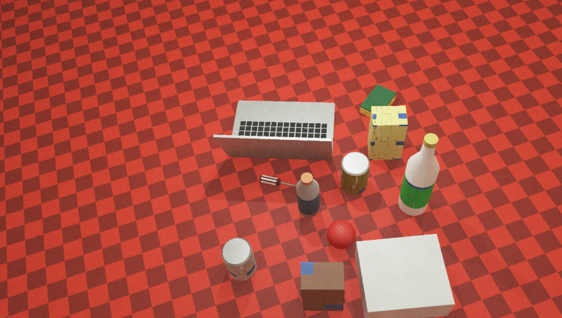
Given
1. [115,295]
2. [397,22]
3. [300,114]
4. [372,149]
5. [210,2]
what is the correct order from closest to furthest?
1. [115,295]
2. [372,149]
3. [300,114]
4. [397,22]
5. [210,2]

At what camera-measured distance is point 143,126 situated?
158.6cm

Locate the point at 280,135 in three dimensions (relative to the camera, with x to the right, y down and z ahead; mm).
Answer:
(-1, -70, 1509)

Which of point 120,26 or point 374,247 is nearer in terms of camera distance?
point 374,247

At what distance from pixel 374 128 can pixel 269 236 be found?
0.397 metres

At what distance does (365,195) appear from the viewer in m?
1.392

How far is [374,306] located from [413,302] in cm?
8.6

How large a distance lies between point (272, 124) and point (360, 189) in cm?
34.4

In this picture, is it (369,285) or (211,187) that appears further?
(211,187)

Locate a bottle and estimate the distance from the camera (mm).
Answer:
(419,178), 1193 mm

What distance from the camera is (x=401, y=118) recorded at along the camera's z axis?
131.7cm

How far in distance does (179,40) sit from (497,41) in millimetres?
1074

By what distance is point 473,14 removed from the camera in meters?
1.737

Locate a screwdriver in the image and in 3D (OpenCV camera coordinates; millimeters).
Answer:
(273, 181), at (-21, 62, 1416)

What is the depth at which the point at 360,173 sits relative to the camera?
4.281 ft

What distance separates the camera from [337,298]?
1.144 metres

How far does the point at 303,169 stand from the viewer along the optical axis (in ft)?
4.769

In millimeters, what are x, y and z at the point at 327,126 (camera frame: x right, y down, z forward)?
(138, -98, 1515)

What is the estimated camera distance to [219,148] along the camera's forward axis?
1518 mm

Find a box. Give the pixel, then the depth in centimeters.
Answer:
(403, 277), 116.5 centimeters
